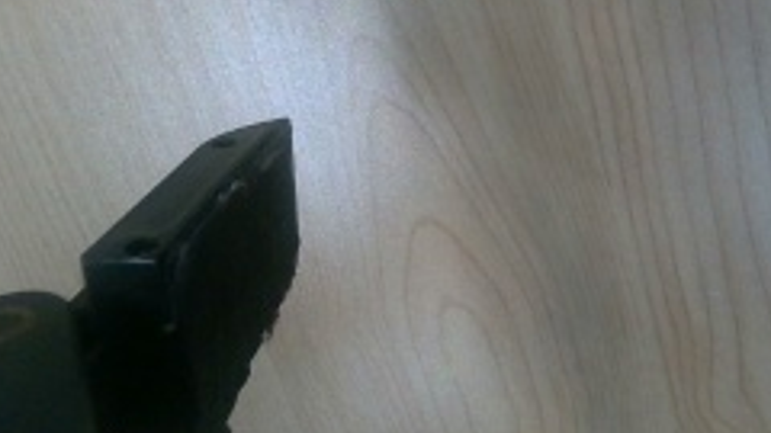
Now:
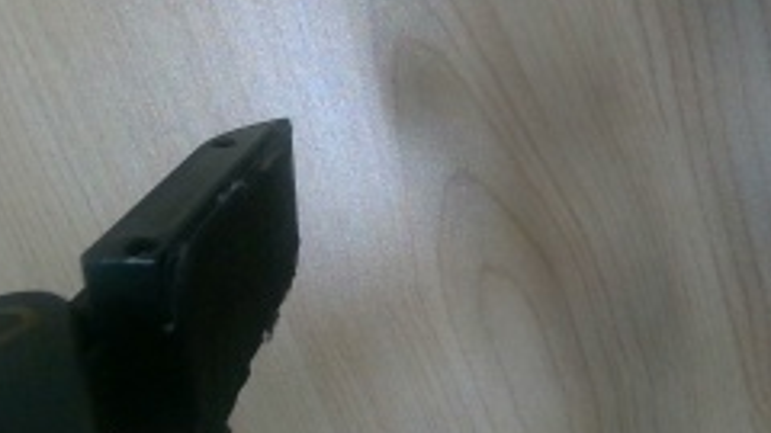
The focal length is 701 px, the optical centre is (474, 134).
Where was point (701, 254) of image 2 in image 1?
[637, 291]
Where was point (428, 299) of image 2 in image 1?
[394, 326]
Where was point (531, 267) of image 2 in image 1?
[487, 300]
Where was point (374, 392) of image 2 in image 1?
[342, 408]
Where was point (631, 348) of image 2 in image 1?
[573, 371]
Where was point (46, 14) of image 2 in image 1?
[48, 63]
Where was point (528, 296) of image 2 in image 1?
[483, 325]
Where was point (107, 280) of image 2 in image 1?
on the gripper
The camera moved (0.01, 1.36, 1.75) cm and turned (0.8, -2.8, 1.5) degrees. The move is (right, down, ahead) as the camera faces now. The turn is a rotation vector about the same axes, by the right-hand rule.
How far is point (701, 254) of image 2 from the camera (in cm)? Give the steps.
In image 1: (637, 291)
Lens distortion: small
Without the rotation = (637, 291) rotated by (-0.8, 2.8, -1.5) degrees = (678, 299)
Parallax in y = 299 - 254 = 45 px
Pixels from centre = 299 - 134 = 165 px
Depth = (focal length * move down - pixels from centre * move ahead) / parallax = (701 * 1.36 - 165 * 1.75) / 45 = (953.36 - 288.75) / 45 = 664.61 / 45 = 14.8 cm
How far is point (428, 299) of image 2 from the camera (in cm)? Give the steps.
In image 1: (394, 326)
Lens distortion: small
Without the rotation = (394, 326) rotated by (-0.8, 2.8, -1.5) degrees = (433, 337)
Parallax in y = 337 - 299 = 38 px
Pixels from centre = 337 - 134 = 203 px
Depth = (focal length * move down - pixels from centre * move ahead) / parallax = (701 * 1.36 - 203 * 1.75) / 38 = (953.36 - 355.25) / 38 = 598.11 / 38 = 15.7 cm
